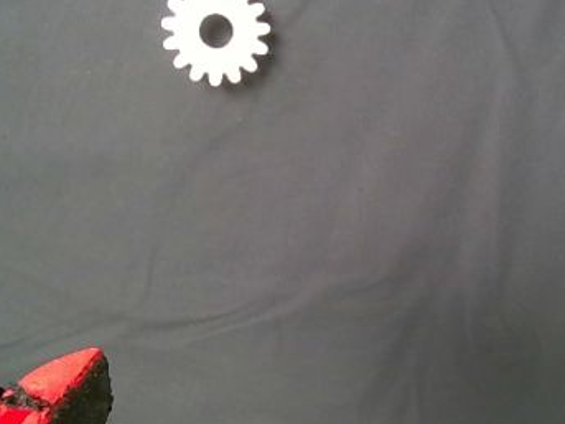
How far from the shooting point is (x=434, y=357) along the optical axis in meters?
0.370

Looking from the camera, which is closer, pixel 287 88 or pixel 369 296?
pixel 287 88

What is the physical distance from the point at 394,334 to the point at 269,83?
0.160m

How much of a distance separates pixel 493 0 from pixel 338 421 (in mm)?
258

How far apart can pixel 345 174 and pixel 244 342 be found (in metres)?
0.114

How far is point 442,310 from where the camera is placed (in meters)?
0.364

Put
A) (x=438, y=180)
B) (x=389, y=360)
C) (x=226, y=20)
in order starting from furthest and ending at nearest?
(x=389, y=360)
(x=438, y=180)
(x=226, y=20)

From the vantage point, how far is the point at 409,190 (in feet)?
1.151

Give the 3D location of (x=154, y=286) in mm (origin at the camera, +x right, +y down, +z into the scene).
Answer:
(-71, 41, 368)

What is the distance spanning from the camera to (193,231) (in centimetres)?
36.0

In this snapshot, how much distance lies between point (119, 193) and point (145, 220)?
0.065 ft

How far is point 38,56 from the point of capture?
13.51 inches

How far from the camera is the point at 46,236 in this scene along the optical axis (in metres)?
0.364

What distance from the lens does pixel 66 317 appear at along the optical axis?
37.4cm

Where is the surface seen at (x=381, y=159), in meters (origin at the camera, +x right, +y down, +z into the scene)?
(0.055, -0.029, 0.348)

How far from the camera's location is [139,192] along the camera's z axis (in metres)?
0.356

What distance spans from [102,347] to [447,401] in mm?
205

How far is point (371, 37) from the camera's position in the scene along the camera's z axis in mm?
335

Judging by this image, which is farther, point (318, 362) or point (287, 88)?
point (318, 362)

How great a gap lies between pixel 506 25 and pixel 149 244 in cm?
23.1

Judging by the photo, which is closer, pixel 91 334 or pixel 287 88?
pixel 287 88

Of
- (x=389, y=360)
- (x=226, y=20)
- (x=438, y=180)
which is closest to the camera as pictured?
(x=226, y=20)

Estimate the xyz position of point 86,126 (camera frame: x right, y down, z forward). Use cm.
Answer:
(-10.3, -4.6, 35.0)
